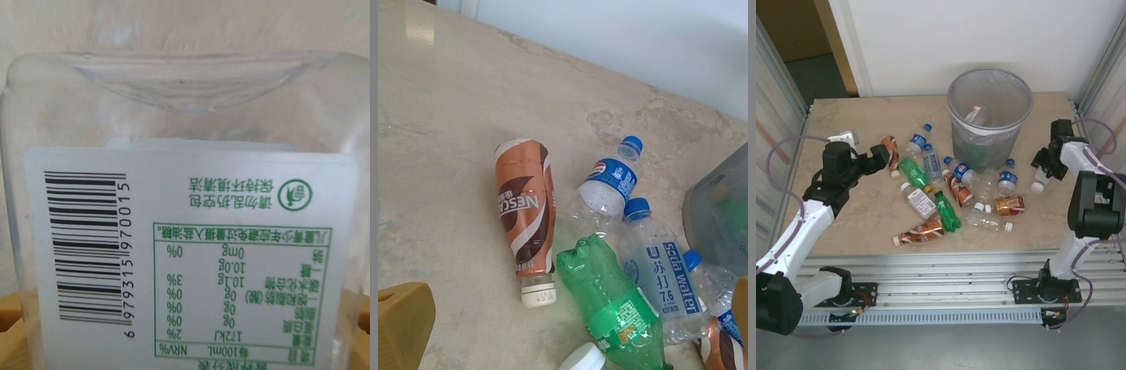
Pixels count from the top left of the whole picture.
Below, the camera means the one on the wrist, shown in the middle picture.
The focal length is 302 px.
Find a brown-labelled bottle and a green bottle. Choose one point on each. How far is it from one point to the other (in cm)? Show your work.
Brown-labelled bottle: pixel (523, 212), depth ≈ 28.2 cm
Green bottle: pixel (611, 300), depth ≈ 26.7 cm
Offset in the image plane ≈ 11.3 cm
Depth offset = 28.2 - 26.7 = 1.5 cm
Total distance = sqrt(offset in the image plane^2 + depth offset^2) = sqrt(11.3^2 + 1.5^2) = 11.4 cm
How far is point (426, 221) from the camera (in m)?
0.291
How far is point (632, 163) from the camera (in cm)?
37.2
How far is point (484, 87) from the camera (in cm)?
41.1
